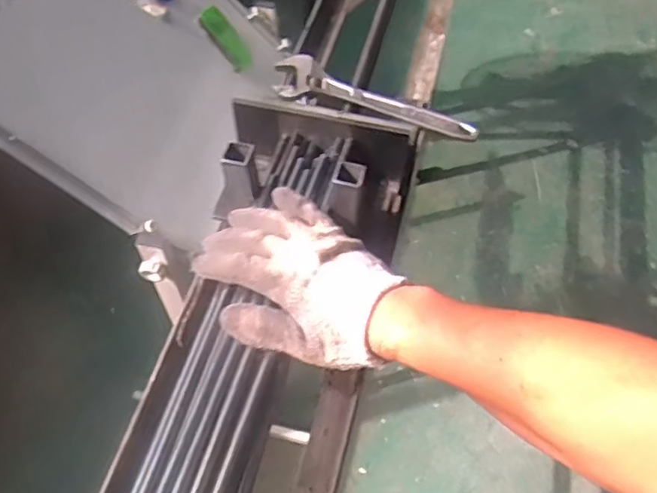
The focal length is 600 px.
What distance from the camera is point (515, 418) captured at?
0.42 metres

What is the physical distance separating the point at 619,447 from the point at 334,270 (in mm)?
236

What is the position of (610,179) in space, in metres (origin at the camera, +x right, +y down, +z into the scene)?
(0.893, -0.213, 1.916)

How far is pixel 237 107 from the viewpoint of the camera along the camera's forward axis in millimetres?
628

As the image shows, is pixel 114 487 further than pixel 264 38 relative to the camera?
No

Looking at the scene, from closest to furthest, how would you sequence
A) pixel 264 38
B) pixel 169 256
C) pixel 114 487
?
pixel 114 487 < pixel 169 256 < pixel 264 38

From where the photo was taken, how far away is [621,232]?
5.803ft

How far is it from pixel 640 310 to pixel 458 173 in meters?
0.63

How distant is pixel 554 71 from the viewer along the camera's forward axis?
2.06m

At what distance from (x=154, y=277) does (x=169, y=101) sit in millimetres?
320

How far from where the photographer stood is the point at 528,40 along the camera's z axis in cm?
234.5

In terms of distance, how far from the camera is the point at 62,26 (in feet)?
2.73

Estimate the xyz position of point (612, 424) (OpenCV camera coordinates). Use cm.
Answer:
(16.9, 10.6, 35.9)

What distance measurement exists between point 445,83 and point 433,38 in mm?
1630

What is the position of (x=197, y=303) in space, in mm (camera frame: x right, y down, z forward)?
(-142, 61, 650)

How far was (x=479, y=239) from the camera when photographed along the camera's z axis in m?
1.78

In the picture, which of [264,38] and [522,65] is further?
[522,65]

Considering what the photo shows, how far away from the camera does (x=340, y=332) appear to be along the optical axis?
46.9 centimetres

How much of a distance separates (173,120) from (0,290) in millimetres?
1028

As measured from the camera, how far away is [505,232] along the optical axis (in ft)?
5.90

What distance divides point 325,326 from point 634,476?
22.6cm

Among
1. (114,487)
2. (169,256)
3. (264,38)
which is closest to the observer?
(114,487)

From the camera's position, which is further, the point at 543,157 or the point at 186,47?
the point at 543,157
